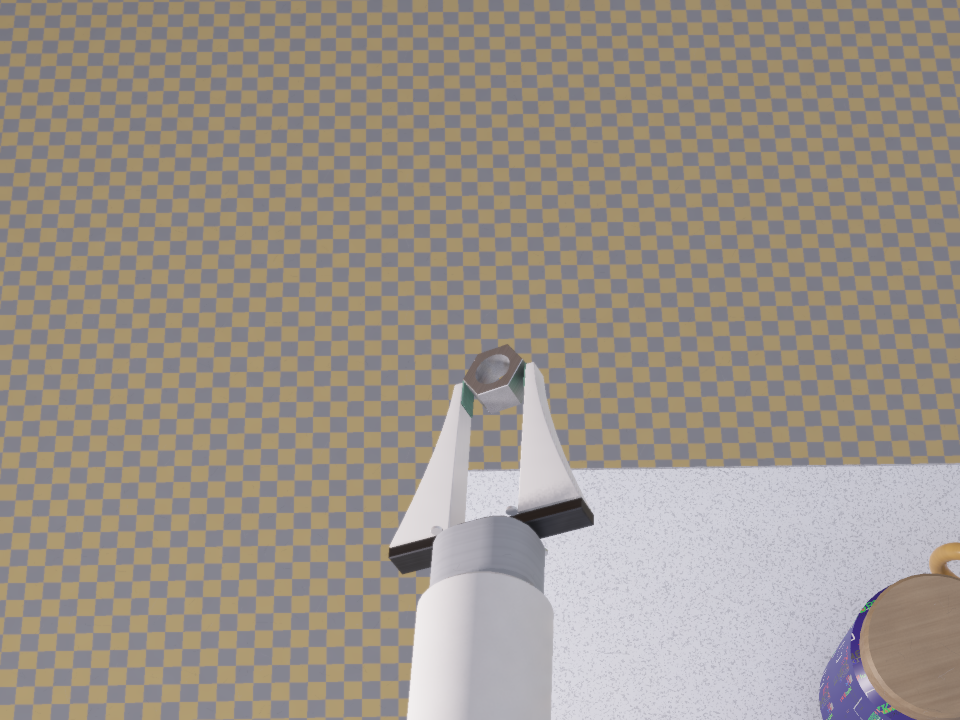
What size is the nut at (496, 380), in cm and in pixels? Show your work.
Actual size ~ 2.7 cm
Endpoints: (477, 399), (521, 358)
Size in pixels = sqrt((521 - 477)**2 + (399 - 358)**2) = 60 px
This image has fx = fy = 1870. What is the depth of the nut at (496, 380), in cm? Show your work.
Depth = focal length * actual size / size in pixels = 1870 * 2.7 / 60 = 84.2 cm
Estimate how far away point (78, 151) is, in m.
2.079
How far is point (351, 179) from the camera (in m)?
2.069
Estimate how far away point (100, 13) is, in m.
2.161
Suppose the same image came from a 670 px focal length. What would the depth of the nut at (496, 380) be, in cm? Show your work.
Depth = focal length * actual size / size in pixels = 670 * 2.7 / 60 = 30.2 cm
